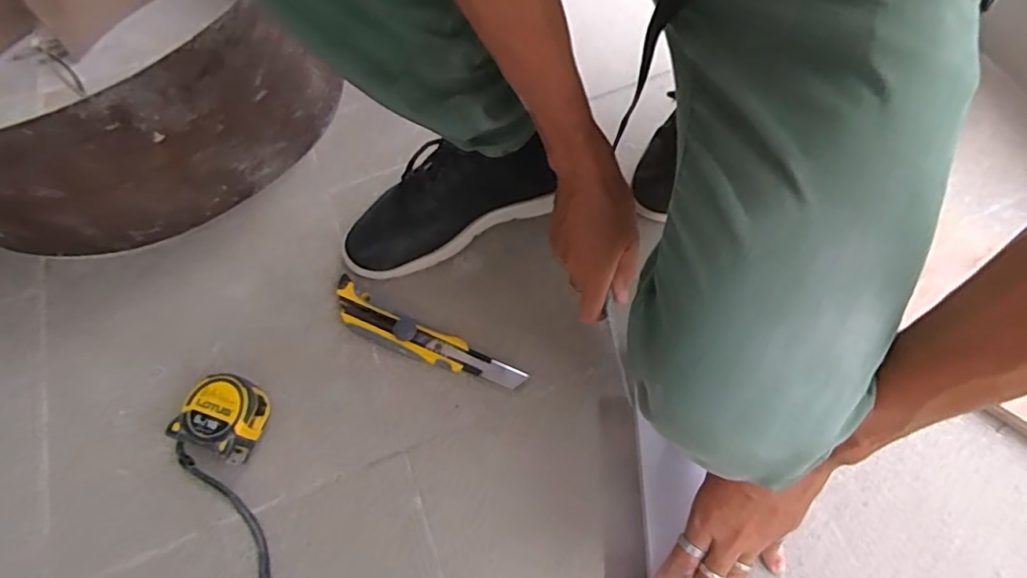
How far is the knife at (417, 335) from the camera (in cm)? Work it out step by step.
Edge pixels: (336, 292), (514, 389)
True span across the line of sight ≈ 19.0 cm
Span in pixels = √((514 − 336)² + (389 − 292)²) = 203 px
Focal length ≈ 580 px
Depth = focal length × true span ÷ span in pixels = 580 × 19.0 ÷ 203 = 54.3 cm
